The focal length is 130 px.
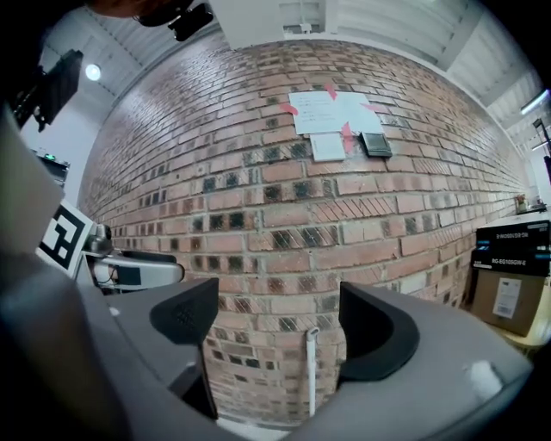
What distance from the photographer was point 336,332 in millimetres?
274

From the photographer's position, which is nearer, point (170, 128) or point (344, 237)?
point (344, 237)

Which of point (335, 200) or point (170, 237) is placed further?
point (170, 237)

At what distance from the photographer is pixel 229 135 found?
383 mm

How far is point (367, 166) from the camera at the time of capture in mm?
306

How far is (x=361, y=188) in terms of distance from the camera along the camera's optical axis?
304 mm

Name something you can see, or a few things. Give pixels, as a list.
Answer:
- brown cardboard box (508,297)

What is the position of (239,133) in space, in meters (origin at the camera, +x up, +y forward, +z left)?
(0.284, 0.378, 0.123)

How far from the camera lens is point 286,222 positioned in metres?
0.325

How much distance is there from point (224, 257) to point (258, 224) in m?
0.137

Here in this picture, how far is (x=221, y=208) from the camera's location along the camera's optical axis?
1.170 feet

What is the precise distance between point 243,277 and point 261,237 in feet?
0.401

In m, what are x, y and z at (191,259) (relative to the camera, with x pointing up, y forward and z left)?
(-0.128, 0.357, 0.268)

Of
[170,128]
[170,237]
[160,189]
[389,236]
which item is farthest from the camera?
[170,128]

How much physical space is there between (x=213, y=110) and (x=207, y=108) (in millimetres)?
59

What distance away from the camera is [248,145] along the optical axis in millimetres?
363

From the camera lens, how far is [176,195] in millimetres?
391

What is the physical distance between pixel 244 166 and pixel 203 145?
0.672ft
